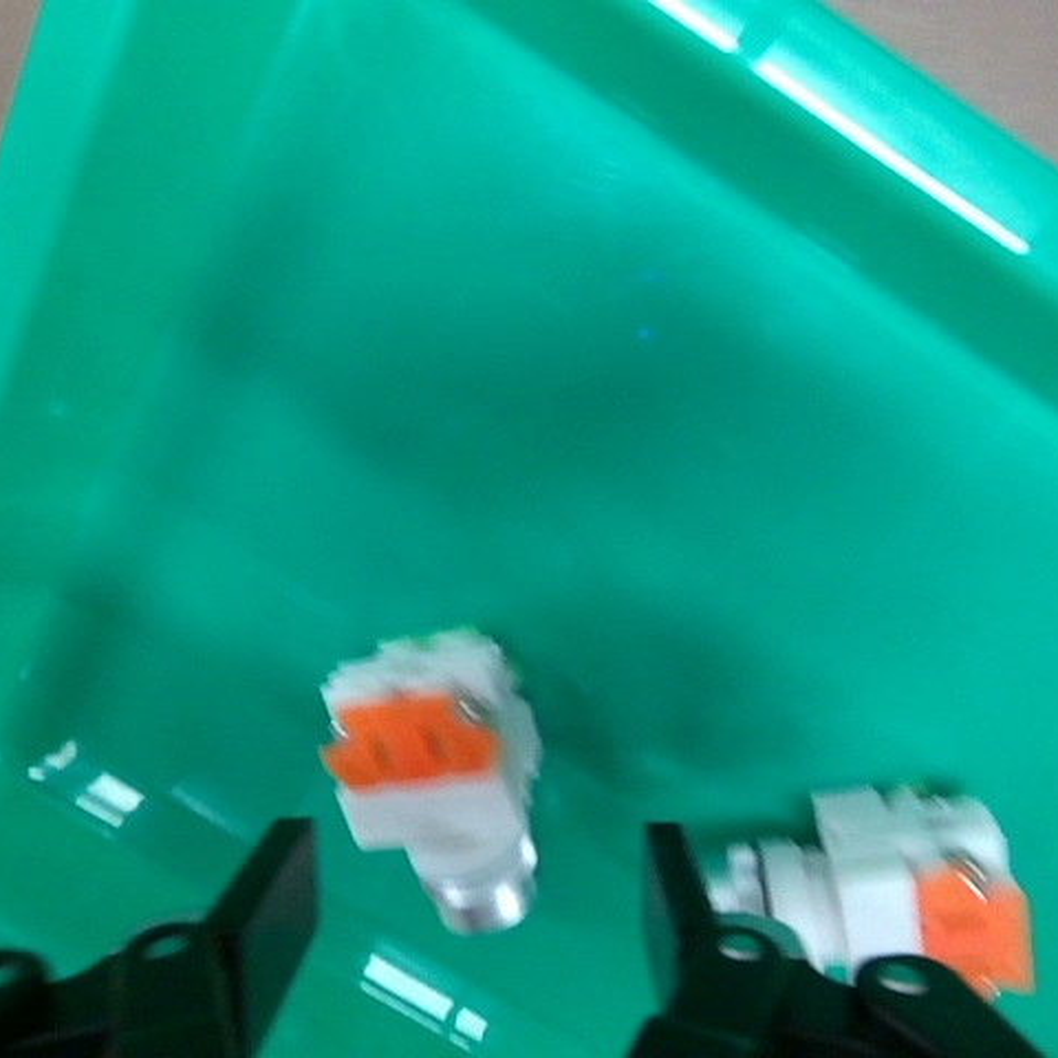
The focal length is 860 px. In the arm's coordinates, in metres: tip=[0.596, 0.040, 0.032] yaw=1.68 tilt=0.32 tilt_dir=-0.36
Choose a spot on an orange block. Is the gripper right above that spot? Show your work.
Orange block: at (408, 737)
Spot straight below the gripper: (486, 832)
Gap right in the picture ~ -0.015 m
Gap up in the picture ~ 0.020 m
Picture right, in the arm's axes = (cos(yaw), sin(yaw)) = (cos(1.68), sin(1.68)) = (-0.109, 0.994)
Picture up, in the arm's axes = (-sin(yaw), cos(yaw)) = (-0.994, -0.109)
Move = gap right * picture right + gap up * picture up = -0.015 * (-0.109, 0.994) + 0.020 * (-0.994, -0.109) = (-0.018, -0.017) m
Target = tip + move = (0.596, 0.040) + (-0.018, -0.017) = (0.578, 0.023) m
Distance to move = sqrt((-0.018)**2 + (-0.017)**2) = 0.025 m
Lined up (within 0.02 m)? 0.025 >= 0.02, so no
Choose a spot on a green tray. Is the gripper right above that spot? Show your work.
Green tray: at (640, 340)
Spot straight below the gripper: (486, 832)
Gap right in the picture ~ 0.027 m
Gap up in the picture ~ 0.093 m
Picture right, in the arm's axes = (cos(yaw), sin(yaw)) = (cos(1.68), sin(1.68)) = (-0.109, 0.994)
Picture up, in the arm's axes = (-sin(yaw), cos(yaw)) = (-0.994, -0.109)
Move = gap right * picture right + gap up * picture up = 0.027 * (-0.109, 0.994) + 0.093 * (-0.994, -0.109) = (-0.095, 0.017) m
Target = tip + move = (0.596, 0.040) + (-0.095, 0.017) = (0.501, 0.057) m
Distance to move = sqrt((-0.095)**2 + 0.017**2) = 0.097 m
Lined up (within 0.02 m)? 0.097 >= 0.02, so no
